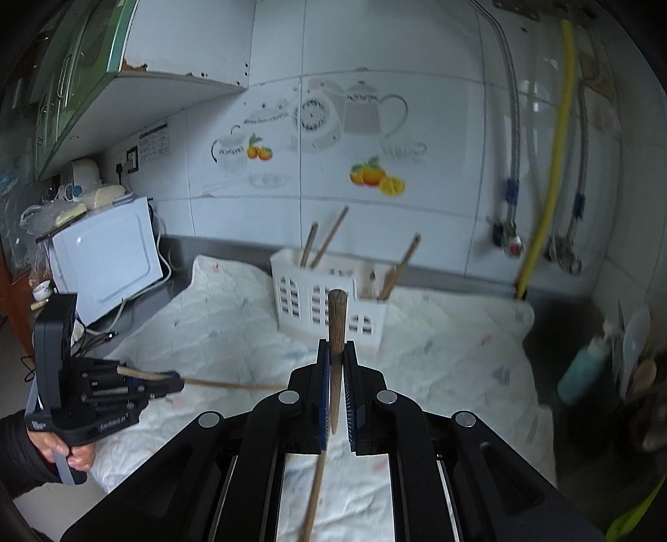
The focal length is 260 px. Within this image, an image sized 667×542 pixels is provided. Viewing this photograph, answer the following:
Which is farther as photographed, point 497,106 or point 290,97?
point 290,97

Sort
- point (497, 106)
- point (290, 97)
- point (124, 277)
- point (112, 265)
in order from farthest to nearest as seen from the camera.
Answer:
point (124, 277) → point (112, 265) → point (290, 97) → point (497, 106)

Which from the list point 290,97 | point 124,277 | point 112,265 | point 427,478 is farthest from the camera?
point 124,277

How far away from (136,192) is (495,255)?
103.0 centimetres

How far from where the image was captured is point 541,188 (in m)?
0.313

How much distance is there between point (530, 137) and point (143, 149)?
978 mm

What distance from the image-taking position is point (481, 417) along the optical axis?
0.927ft

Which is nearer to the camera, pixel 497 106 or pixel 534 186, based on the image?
pixel 497 106

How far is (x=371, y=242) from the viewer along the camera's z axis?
1.566 feet

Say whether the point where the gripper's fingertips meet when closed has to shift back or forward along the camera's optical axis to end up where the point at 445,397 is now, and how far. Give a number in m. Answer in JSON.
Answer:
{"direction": "forward", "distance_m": 0.197}

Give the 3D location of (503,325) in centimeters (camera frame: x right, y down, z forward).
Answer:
(32.9, 8.0, 41.2)

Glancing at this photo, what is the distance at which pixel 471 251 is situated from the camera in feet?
1.366

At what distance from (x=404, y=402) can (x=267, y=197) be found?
508mm

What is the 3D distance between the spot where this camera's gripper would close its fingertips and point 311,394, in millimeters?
49

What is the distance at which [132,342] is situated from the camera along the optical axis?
393 mm

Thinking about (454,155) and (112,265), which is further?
(112,265)

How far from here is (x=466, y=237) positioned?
0.410 meters

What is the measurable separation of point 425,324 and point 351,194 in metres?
0.278

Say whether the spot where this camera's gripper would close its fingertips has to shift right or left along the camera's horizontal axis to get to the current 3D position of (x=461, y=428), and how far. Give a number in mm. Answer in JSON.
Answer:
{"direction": "right", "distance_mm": 37}

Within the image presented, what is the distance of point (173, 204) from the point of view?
0.604 m

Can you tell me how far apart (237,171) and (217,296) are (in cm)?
29.1

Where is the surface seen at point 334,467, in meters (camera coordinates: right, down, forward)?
(0.002, 0.211, 0.240)

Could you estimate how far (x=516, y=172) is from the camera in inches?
11.67

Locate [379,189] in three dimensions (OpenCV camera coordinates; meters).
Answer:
(0.083, -0.167, 0.427)

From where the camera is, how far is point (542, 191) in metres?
0.314

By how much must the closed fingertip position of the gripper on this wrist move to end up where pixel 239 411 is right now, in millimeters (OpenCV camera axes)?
(-128, 138, 175)

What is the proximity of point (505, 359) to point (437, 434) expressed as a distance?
0.437 m
